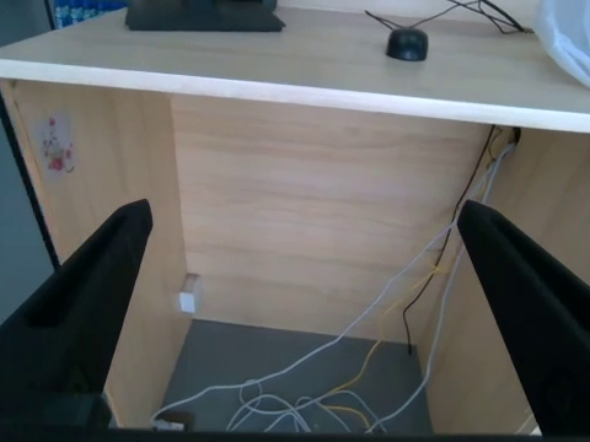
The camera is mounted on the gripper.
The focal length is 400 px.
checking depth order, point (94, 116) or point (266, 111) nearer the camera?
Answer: Point (94, 116)
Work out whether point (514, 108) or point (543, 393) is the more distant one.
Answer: Point (514, 108)
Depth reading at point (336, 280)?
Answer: 112.9 cm
